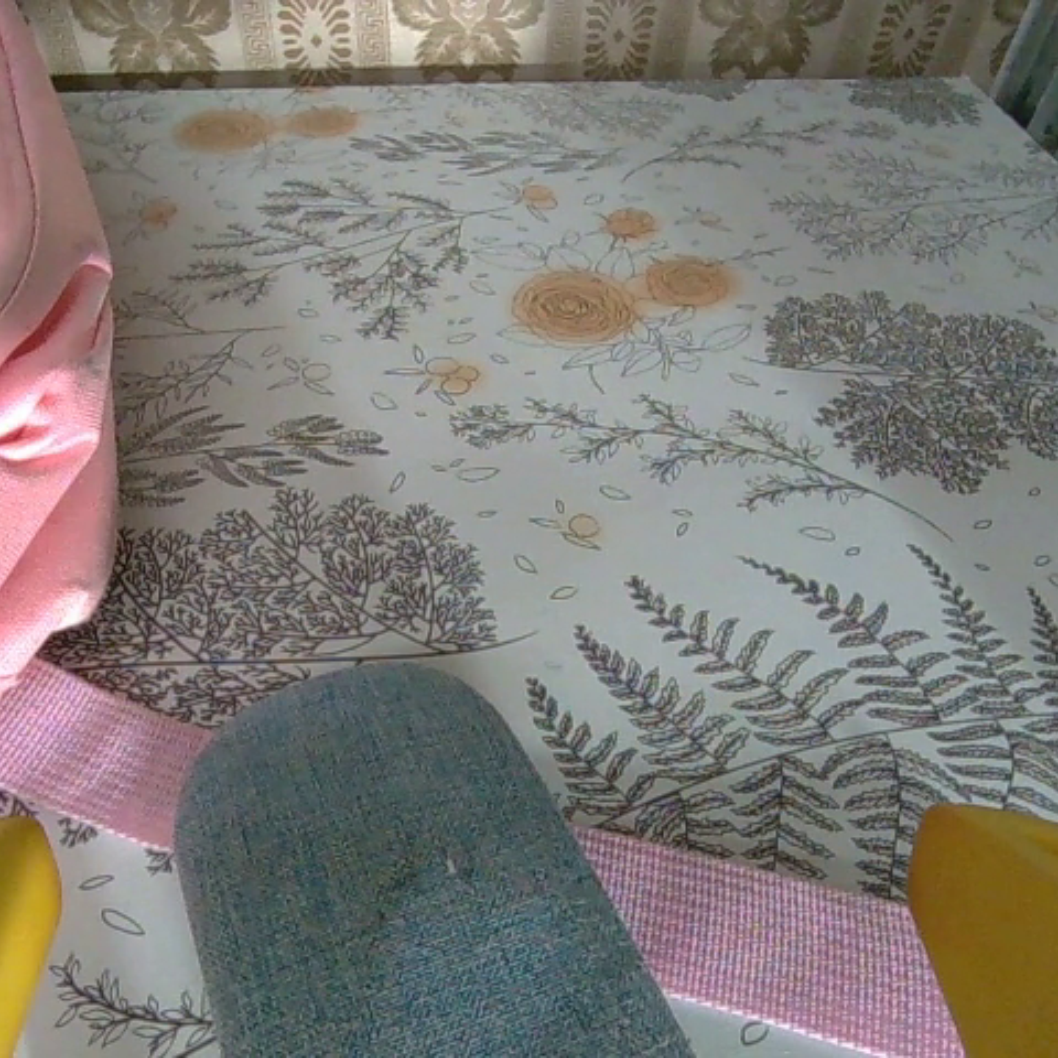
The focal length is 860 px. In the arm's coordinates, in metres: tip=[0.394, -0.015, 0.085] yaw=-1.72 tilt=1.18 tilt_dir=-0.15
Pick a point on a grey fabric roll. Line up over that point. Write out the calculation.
Grey fabric roll: pixel (404, 869)
Going straight down, the gripper lands at: (481, 952)
Error right in the image ≈ -0.011 m
Error up in the image ≈ 0.012 m
Image right, in the arm's axes = (cos(yaw), sin(yaw)) = (cos(-1.72), sin(-1.72)) = (-0.149, -0.989)
Image up, in the arm's axes = (-sin(yaw), cos(yaw)) = (0.989, -0.149)
Move = error right × image right + error up × image up = -0.011 × (-0.149, -0.989) + 0.012 × (0.989, -0.149) = (0.014, 0.009) m
Target = tip + move = (0.394, -0.015) + (0.014, 0.009) = (0.408, -0.006) m
Distance to move = √(0.014² + 0.009²) = 0.017 m
Lined up already (within 0.02 m)? 0.017 < 0.02, so yes
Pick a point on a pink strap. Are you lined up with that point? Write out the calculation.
Pink strap: pixel (799, 937)
Going straight down, the gripper lands at: (481, 952)
Error right in the image ≈ 0.058 m
Error up in the image ≈ 0.013 m
Image right, in the arm's axes = (cos(yaw), sin(yaw)) = (cos(-1.72), sin(-1.72)) = (-0.149, -0.989)
Image up, in the arm's axes = (-sin(yaw), cos(yaw)) = (0.989, -0.149)
Move = error right × image right + error up × image up = 0.058 × (-0.149, -0.989) + 0.013 × (0.989, -0.149) = (0.004, -0.059) m
Target = tip + move = (0.394, -0.015) + (0.004, -0.059) = (0.398, -0.074) m
Distance to move = √(0.004² + (-0.059)²) = 0.059 m
Lined up (within 0.02 m)? 0.059 ≥ 0.02, so no
